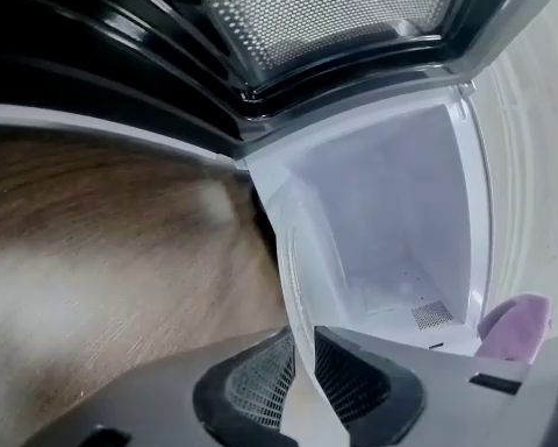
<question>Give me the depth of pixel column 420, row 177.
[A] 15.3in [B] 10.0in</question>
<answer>B</answer>
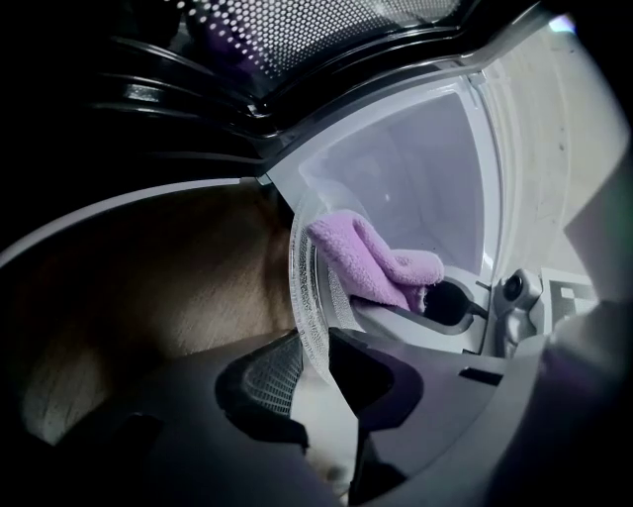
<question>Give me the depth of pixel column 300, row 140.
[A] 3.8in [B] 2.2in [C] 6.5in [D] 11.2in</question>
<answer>A</answer>
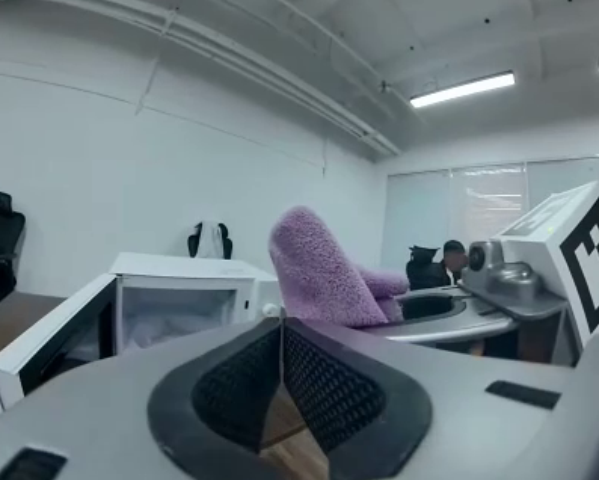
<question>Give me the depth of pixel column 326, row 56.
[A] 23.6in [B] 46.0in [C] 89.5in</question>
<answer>C</answer>
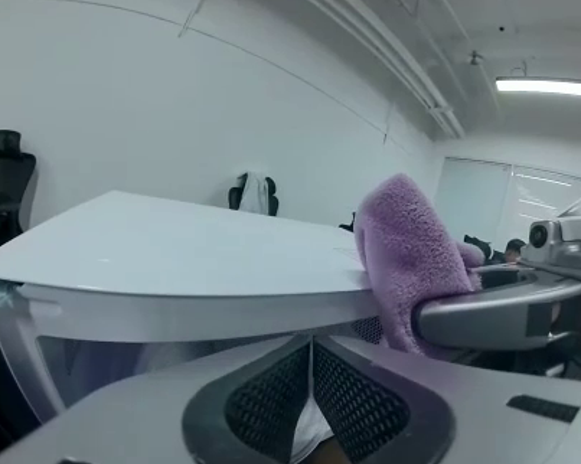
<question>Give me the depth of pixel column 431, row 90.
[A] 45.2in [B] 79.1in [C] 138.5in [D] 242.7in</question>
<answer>B</answer>
